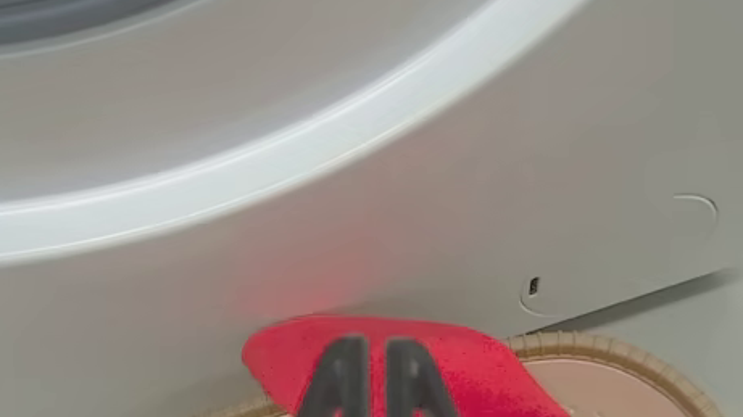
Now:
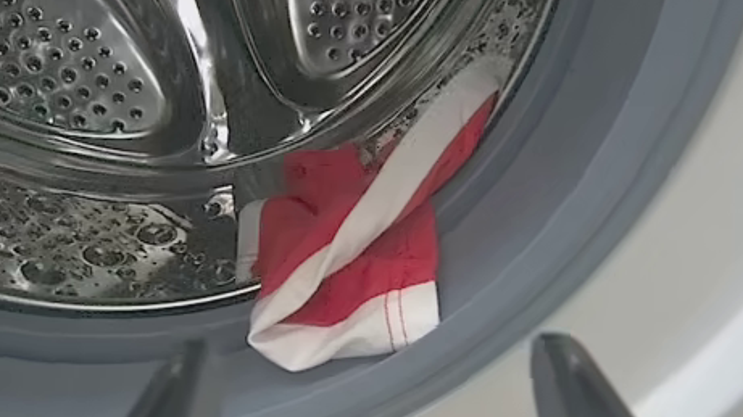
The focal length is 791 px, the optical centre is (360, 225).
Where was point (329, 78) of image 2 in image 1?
out of view
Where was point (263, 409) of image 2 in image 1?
out of view
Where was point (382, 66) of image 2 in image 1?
out of view
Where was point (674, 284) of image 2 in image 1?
out of view
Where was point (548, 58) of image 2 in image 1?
out of view
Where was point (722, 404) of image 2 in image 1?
out of view
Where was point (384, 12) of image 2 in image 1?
out of view
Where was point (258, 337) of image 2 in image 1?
out of view
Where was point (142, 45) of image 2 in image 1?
out of view
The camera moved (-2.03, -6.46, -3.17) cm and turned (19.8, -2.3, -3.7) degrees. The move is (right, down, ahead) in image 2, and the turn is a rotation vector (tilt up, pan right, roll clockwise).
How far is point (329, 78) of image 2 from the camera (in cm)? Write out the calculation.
Match in image 1: out of view, so can't triangulate
Depth by eye ~ 50.6 cm
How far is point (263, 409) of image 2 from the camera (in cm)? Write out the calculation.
Match in image 1: out of view, so can't triangulate
Depth by eye ~ 24.1 cm
